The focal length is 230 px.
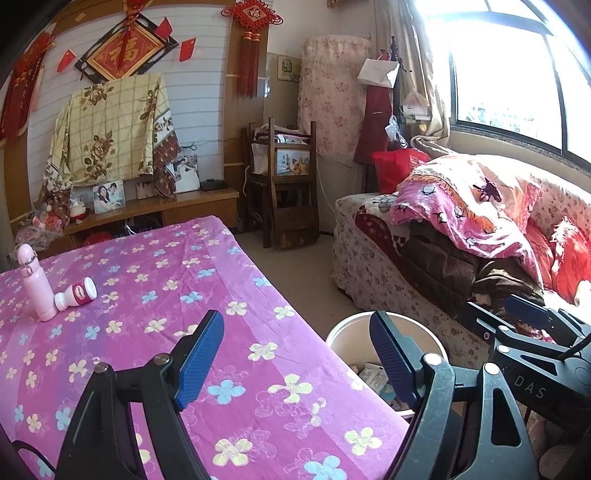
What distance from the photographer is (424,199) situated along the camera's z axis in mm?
612

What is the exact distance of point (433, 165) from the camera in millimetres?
707

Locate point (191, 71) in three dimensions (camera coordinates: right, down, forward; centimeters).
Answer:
(-78.9, -139.6, 117.3)

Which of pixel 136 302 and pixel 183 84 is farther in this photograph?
pixel 183 84

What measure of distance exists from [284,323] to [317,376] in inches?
4.37

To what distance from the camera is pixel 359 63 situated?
1224 millimetres

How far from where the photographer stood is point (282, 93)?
5.409 feet

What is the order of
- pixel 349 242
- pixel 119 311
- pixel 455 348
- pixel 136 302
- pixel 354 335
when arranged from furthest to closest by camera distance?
pixel 349 242
pixel 455 348
pixel 354 335
pixel 136 302
pixel 119 311

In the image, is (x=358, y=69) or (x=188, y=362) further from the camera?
(x=358, y=69)

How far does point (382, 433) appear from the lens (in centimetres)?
17.9

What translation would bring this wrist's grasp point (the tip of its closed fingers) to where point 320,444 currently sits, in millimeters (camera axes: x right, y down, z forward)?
(27, 164, 43)

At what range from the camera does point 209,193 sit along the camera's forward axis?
4.879 feet

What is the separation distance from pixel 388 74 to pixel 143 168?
168.8cm

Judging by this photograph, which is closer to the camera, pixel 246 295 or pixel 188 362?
pixel 188 362

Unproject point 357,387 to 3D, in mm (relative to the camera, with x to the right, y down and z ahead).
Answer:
(78, 167, 241)

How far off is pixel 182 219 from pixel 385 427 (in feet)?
4.958

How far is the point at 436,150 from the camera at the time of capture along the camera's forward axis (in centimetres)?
98.2

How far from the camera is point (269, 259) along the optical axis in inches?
58.79

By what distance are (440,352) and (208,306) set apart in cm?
47.2

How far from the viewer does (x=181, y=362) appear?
2.82 inches

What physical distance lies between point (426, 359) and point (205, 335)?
0.307 feet

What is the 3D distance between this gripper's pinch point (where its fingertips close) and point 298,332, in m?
0.218

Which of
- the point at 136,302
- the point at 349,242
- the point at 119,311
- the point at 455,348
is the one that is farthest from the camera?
the point at 349,242

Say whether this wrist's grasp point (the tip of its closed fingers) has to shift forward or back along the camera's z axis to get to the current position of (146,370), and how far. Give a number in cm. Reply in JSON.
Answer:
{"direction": "back", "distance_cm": 6.8}

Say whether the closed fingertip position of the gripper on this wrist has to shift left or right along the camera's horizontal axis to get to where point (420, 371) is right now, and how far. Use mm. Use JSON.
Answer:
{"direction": "right", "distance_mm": 47}

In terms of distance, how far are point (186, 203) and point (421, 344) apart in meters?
1.455

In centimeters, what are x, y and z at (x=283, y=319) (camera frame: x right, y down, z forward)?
(-1.8, 10.7, 35.6)
